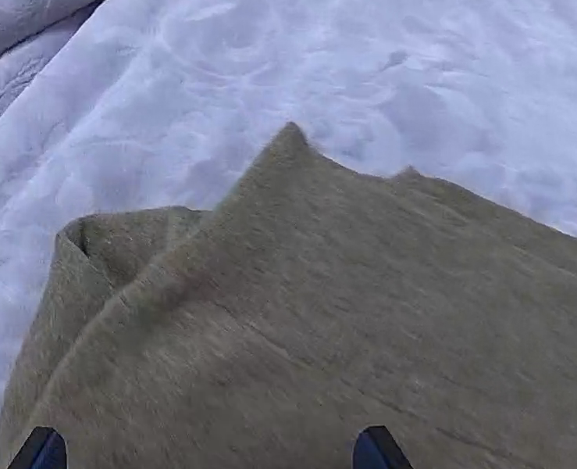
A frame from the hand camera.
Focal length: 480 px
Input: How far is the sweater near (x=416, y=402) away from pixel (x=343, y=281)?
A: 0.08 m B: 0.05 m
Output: B
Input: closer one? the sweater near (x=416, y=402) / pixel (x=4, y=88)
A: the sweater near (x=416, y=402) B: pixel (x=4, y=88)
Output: A
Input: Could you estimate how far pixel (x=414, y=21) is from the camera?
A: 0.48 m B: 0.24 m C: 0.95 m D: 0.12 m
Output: B
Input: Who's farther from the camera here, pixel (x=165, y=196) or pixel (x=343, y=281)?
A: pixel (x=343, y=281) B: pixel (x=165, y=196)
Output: B
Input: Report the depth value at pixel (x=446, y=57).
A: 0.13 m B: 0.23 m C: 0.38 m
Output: B
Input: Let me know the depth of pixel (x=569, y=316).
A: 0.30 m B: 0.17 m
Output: B
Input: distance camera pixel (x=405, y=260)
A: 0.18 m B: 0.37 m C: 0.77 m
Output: A
